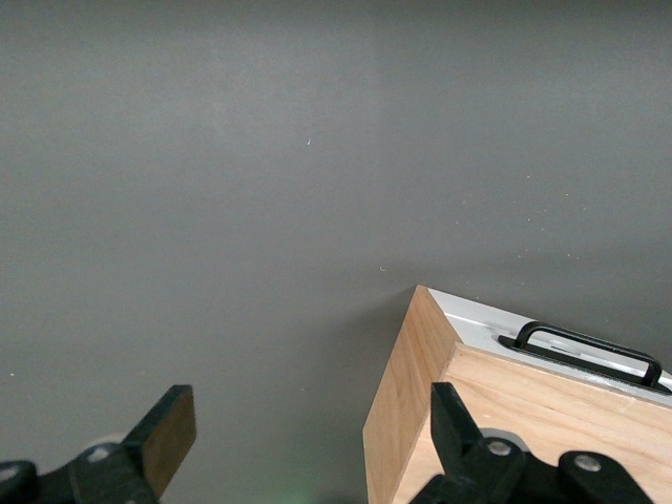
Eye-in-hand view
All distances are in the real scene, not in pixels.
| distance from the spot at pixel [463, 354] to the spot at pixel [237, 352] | 36.0 cm. |
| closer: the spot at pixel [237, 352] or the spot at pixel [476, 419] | The spot at pixel [476, 419]. |
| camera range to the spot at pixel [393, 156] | 55.6 cm. |
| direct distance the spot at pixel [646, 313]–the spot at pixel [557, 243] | 18.1 cm. |
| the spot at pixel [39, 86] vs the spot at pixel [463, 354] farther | The spot at pixel [39, 86]. |
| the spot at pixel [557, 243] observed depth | 57.9 cm. |
